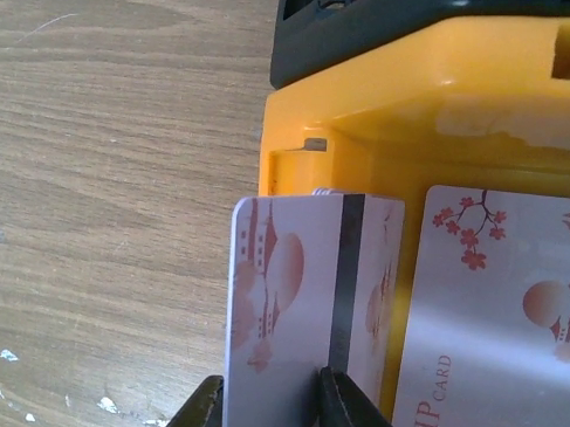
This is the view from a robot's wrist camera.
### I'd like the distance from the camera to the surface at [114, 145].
16.6 cm

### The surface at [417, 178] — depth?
13.4 cm

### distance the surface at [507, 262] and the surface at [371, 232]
4.5 cm

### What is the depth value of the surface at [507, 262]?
12.6 cm

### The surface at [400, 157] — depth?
13.0 cm

